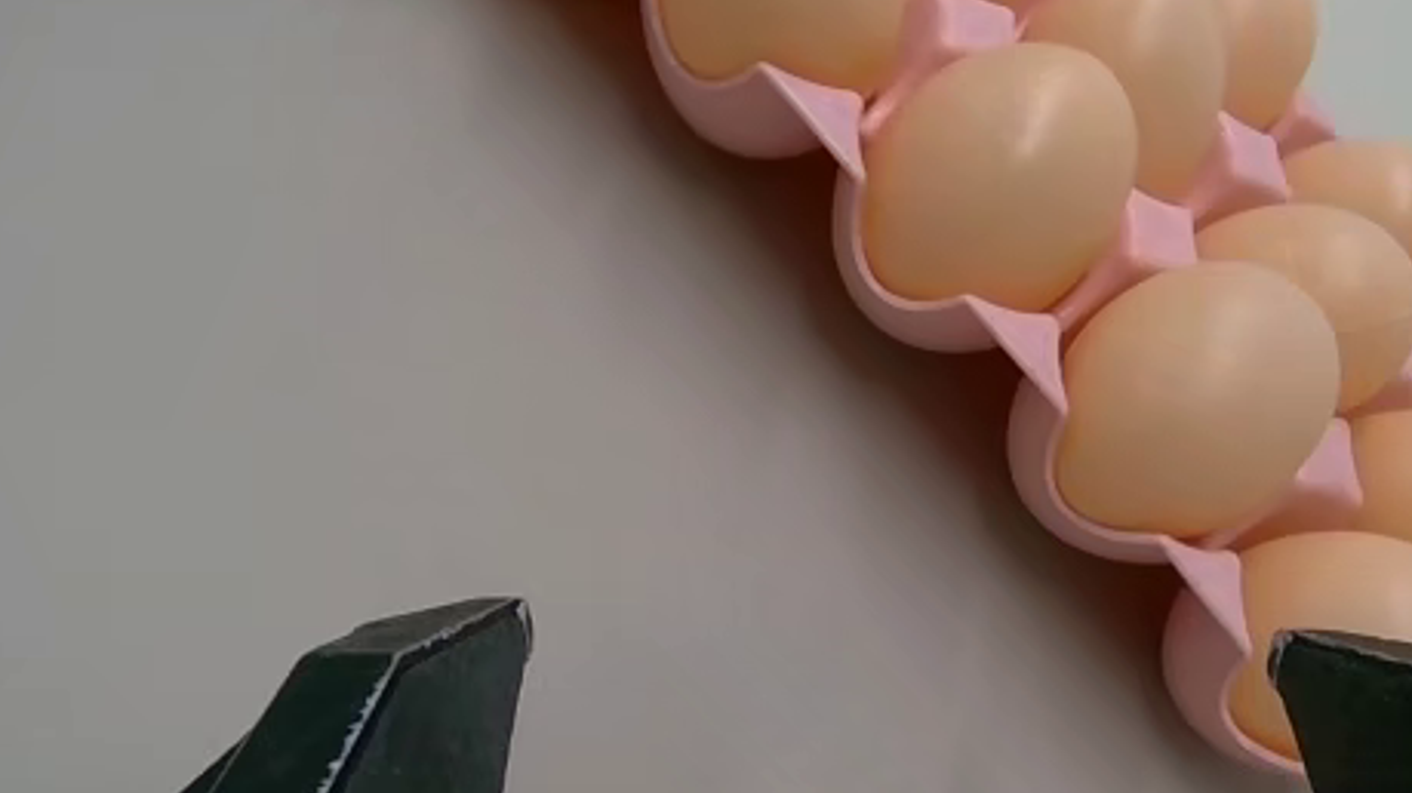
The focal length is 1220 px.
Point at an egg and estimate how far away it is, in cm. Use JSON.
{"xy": [1201, 379], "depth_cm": 17.4}
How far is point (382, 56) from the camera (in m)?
0.18
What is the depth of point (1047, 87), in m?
0.18
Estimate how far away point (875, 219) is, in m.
0.18
